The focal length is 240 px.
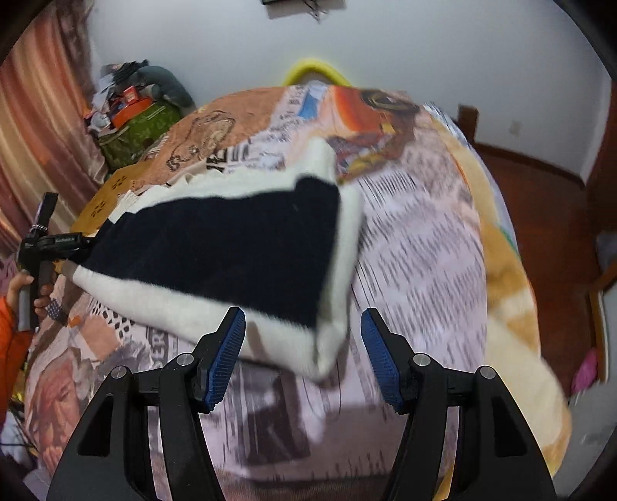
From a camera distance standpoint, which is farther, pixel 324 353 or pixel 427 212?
pixel 427 212

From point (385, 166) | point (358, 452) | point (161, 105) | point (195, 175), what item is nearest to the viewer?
point (358, 452)

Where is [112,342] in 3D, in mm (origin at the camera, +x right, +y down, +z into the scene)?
(-197, 90, 179)

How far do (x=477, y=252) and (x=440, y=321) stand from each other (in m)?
0.068

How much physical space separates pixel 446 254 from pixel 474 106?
1453 millimetres

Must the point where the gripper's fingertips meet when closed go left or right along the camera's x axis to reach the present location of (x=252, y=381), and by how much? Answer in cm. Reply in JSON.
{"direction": "left", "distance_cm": 3.7}

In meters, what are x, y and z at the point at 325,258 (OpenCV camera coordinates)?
(0.017, 0.001, 0.159)

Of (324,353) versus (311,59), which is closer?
(324,353)

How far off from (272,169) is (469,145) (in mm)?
446

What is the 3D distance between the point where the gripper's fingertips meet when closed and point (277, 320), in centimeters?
1.7

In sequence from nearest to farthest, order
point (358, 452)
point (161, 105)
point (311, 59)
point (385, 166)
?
point (358, 452), point (385, 166), point (311, 59), point (161, 105)

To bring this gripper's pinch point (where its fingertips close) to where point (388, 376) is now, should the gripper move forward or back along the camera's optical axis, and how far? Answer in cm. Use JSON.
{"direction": "back", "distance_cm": 5.4}

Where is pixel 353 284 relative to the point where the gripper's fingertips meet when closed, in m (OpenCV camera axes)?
(0.039, -0.015, 0.048)

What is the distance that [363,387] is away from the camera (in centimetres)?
14.2

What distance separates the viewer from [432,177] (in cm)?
22.7

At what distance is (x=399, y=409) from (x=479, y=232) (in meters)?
0.172

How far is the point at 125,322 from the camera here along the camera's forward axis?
194 millimetres

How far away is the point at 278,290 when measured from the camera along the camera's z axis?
149 mm

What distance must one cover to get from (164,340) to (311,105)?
0.569m

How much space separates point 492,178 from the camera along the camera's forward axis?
1.051 feet

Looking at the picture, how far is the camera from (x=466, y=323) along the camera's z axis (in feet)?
0.429

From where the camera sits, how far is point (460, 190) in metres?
0.195

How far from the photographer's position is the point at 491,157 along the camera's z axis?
1.074 metres

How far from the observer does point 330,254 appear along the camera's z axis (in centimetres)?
16.2

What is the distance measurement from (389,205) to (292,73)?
1.300 m

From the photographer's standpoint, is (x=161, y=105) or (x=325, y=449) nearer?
(x=325, y=449)

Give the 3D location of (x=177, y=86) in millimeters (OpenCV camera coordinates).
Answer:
(-819, -1129, 1119)
